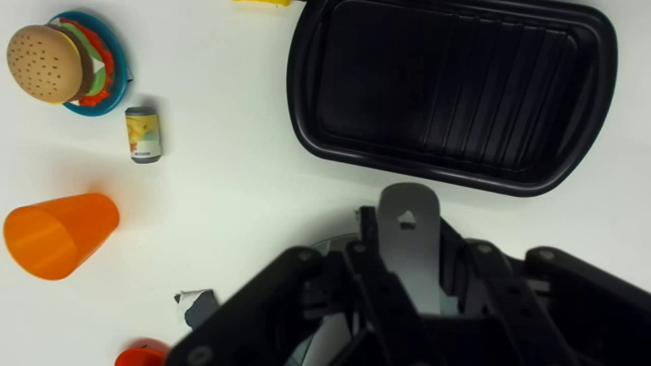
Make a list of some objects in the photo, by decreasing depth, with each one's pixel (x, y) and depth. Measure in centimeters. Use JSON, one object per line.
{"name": "orange cup", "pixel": [49, 240], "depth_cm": 40.6}
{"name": "blue plate", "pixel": [117, 92], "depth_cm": 38.5}
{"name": "small yellow can", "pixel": [142, 122], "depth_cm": 37.6}
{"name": "toy hamburger", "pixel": [73, 60], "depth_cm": 33.3}
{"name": "black tray", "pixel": [504, 96], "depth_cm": 33.1}

